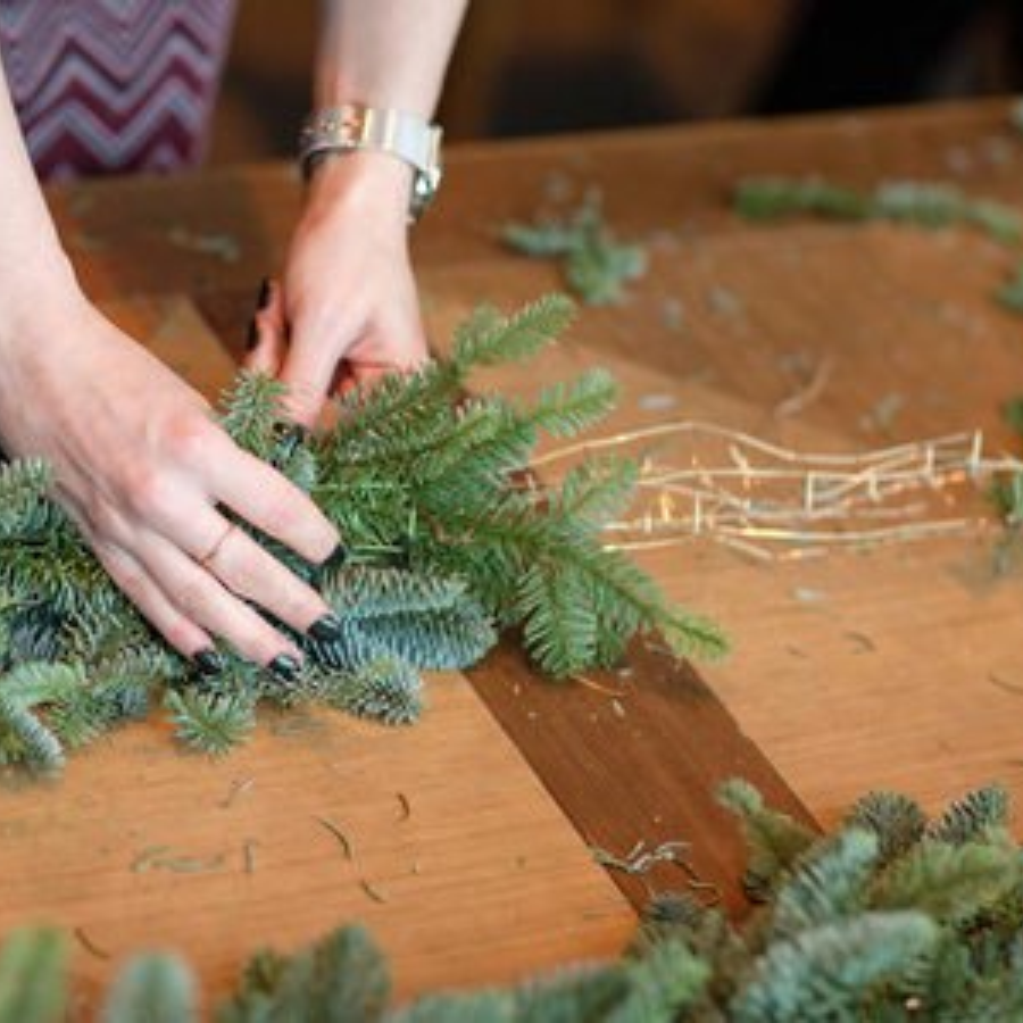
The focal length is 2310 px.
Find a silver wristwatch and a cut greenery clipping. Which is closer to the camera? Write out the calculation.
Silver wristwatch: pixel (376, 138), depth ≈ 105.6 cm
Cut greenery clipping: pixel (874, 206), depth ≈ 128.7 cm
Depths: 105.6 < 128.7
Closer: silver wristwatch
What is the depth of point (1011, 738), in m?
0.961
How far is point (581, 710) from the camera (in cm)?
93.9
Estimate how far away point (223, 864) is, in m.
0.851
